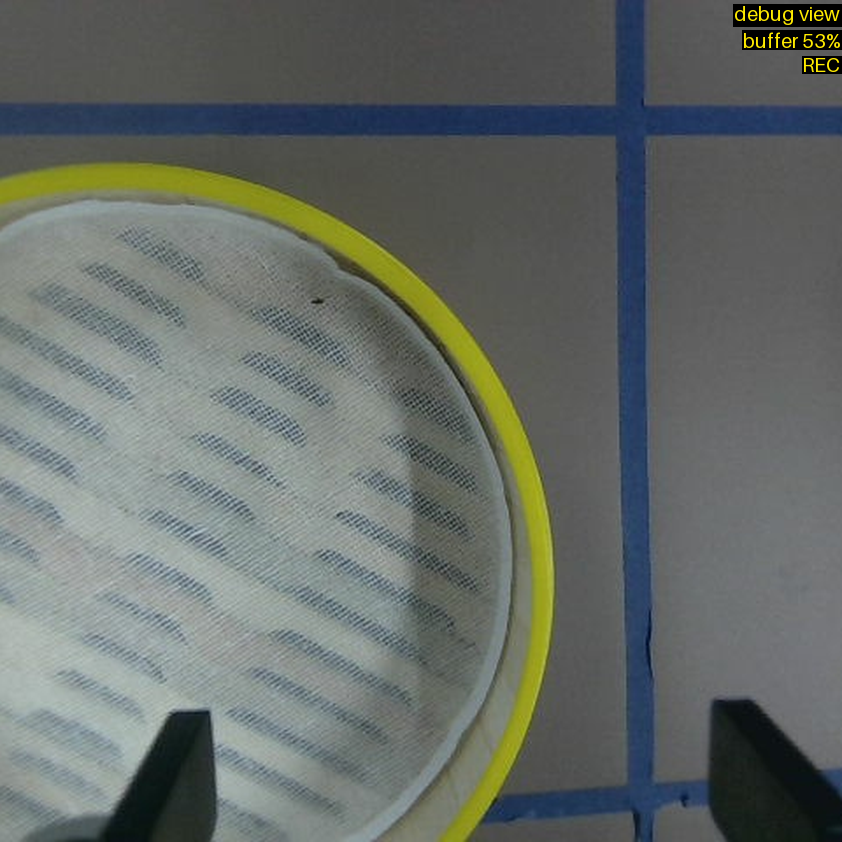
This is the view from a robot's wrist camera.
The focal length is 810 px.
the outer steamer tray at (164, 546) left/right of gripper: left
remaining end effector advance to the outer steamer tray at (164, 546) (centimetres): 8.9
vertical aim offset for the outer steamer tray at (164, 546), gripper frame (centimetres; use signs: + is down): -1.3
